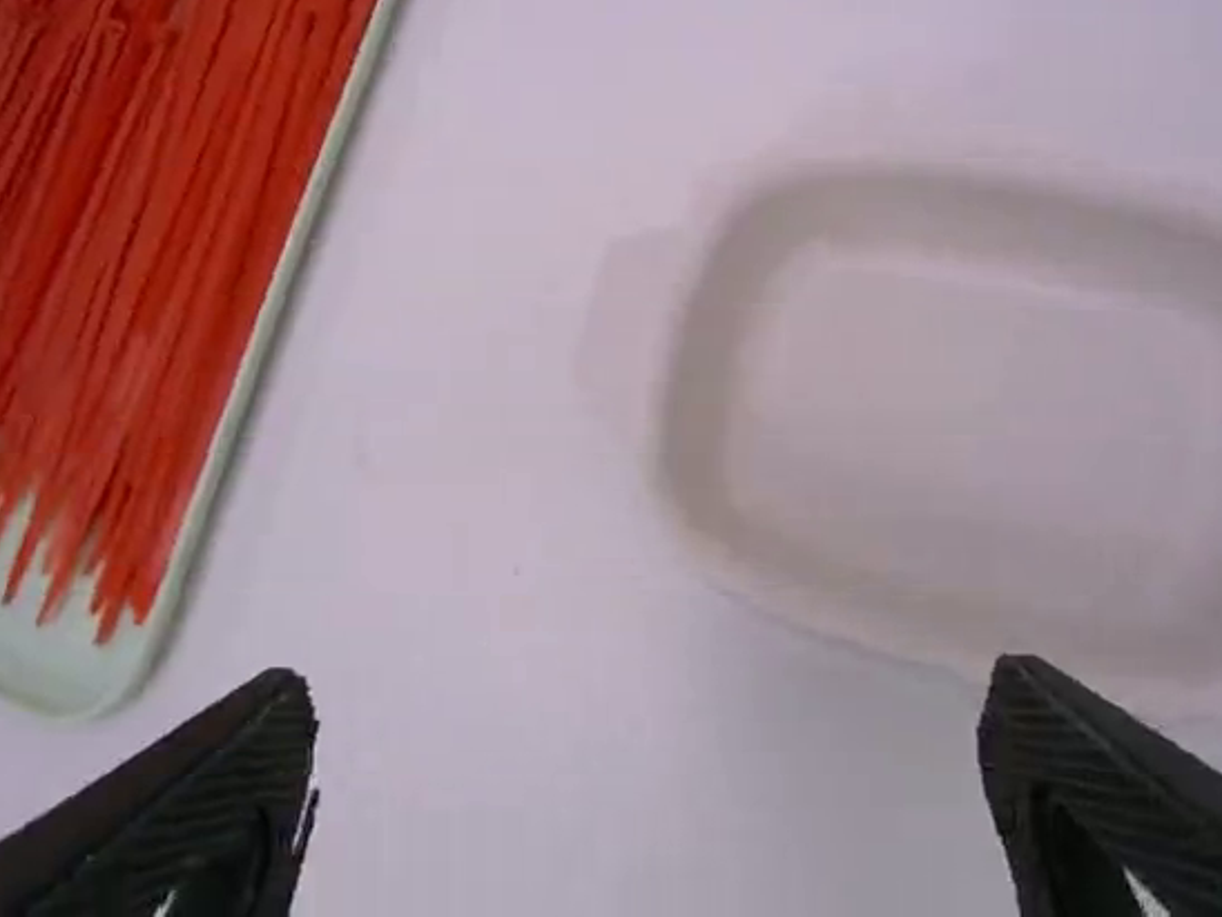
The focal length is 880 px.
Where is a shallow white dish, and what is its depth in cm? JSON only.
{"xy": [977, 416], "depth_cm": 27.7}
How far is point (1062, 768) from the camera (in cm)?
7.7
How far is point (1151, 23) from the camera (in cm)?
30.0
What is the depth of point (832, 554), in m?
0.276
